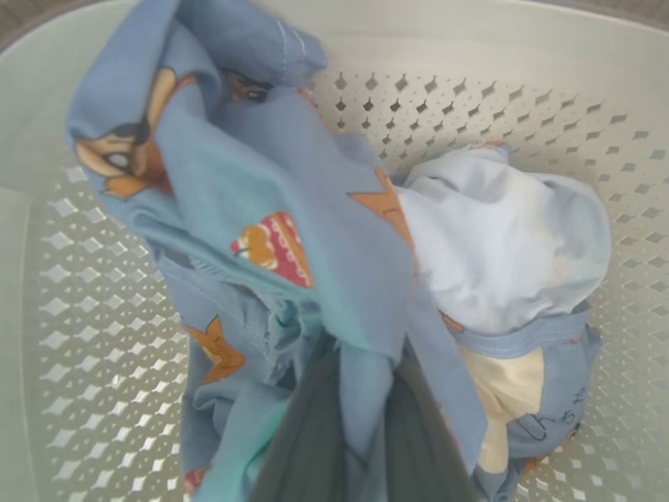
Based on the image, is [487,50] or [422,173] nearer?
[487,50]

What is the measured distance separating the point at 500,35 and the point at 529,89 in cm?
3.4

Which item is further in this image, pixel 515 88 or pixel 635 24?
pixel 515 88

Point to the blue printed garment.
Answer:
(262,181)

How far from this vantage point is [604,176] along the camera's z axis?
153mm

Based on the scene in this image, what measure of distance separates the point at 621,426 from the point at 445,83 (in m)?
0.197

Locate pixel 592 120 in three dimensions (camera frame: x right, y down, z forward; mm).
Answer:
(116, -59, 138)

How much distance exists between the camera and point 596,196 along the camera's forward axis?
0.497 feet

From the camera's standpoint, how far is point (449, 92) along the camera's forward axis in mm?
143

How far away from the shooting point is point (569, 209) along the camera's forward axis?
6.11 inches

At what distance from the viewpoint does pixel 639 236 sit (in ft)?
0.486

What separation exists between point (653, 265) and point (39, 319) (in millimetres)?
271

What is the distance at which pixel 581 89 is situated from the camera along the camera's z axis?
0.126 m

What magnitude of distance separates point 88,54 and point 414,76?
113 mm

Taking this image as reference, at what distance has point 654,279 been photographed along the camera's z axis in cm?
14.5

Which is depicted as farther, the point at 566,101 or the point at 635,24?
the point at 566,101

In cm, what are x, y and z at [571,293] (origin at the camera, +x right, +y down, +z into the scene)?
(11.1, 2.1, 14.9)

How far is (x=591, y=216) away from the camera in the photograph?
0.493 ft
